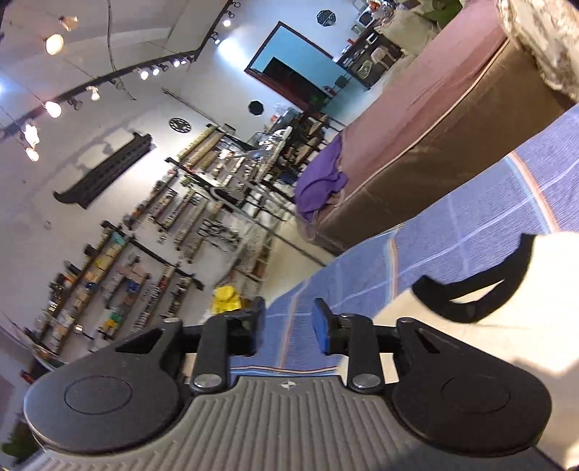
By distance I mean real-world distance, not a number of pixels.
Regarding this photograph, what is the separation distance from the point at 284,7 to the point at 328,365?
514.9 centimetres

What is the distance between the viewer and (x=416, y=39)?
1.557m

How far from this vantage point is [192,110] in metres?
4.765

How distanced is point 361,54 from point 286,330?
4.512 m

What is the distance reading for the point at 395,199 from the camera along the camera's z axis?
884 millimetres

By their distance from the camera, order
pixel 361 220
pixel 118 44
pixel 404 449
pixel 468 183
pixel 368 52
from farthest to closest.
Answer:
pixel 368 52 → pixel 118 44 → pixel 361 220 → pixel 468 183 → pixel 404 449

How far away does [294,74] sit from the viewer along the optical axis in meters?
4.286

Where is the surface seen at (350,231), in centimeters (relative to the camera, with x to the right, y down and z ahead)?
(22.0, -2.7, 101.1)

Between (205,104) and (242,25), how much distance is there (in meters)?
1.760

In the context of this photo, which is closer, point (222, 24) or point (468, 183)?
point (468, 183)

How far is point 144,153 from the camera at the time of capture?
11.190ft

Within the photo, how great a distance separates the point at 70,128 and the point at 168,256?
8.085 feet

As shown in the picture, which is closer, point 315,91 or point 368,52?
point 368,52

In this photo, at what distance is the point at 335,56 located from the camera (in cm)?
392.4

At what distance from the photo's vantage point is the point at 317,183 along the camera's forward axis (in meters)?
1.046

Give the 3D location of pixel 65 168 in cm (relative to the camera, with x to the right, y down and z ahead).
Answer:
(-279.0, -86.3, 239.3)

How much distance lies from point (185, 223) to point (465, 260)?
336.6 centimetres

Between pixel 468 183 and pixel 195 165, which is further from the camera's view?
pixel 195 165

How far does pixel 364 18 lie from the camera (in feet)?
10.420

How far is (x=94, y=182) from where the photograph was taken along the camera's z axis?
2.601m

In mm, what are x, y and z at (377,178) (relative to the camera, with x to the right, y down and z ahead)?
(283, -196, 851)

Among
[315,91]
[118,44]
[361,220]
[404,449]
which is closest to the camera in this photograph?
[404,449]

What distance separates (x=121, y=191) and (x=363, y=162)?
3.083 m
